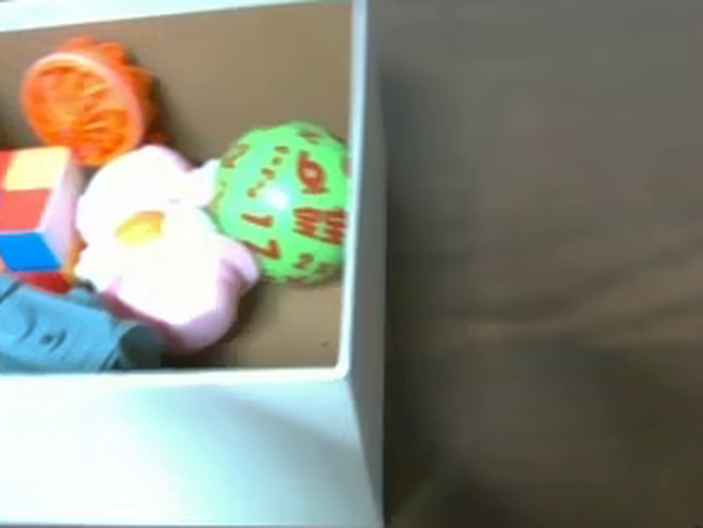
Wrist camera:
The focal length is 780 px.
Pulling the orange round toy toward the side edge of the photo it's farthest from: right or left?
right
Ignoring the half of the frame that the orange round toy is in, which half remains to look at, right or left?
right
